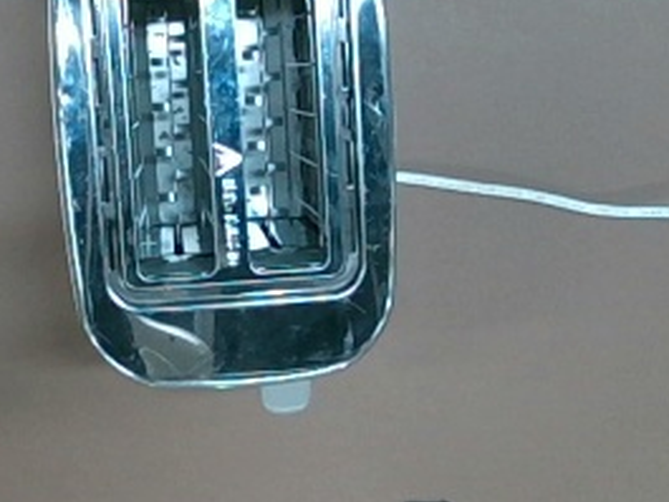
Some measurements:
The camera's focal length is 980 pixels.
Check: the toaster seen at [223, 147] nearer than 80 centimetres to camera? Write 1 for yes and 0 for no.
1
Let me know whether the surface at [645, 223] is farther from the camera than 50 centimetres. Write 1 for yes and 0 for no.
1
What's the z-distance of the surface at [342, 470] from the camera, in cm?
From the viewpoint of this photo, the surface at [342, 470] is 66.9 centimetres away.
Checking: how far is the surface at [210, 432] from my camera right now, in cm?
The camera is separated from the surface at [210, 432] by 65.0 centimetres.
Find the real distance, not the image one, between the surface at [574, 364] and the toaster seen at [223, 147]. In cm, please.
The surface at [574, 364] and the toaster seen at [223, 147] are 33.9 centimetres apart.
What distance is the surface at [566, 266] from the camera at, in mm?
The distance from the camera to the surface at [566, 266] is 667 millimetres.
